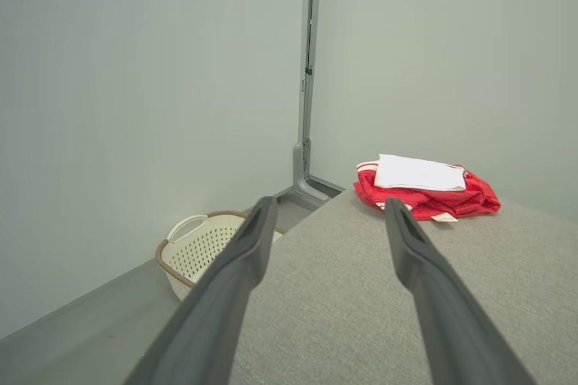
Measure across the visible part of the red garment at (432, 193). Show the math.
Real size ≈ 23.0 cm
Edge pixels: (354, 187), (497, 199)
Size in pixels = √((497 − 354)² + (199 − 187)²) = 144 px
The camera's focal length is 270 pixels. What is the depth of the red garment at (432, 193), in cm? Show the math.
Depth = focal length × real size ÷ size in pixels = 270 × 23.0 ÷ 144 = 43.1 cm
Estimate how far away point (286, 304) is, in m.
0.279
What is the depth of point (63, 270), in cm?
50.0
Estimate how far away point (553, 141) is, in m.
0.659
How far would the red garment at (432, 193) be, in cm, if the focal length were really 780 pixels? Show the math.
Depth = focal length × real size ÷ size in pixels = 780 × 23.0 ÷ 144 = 124.6 cm
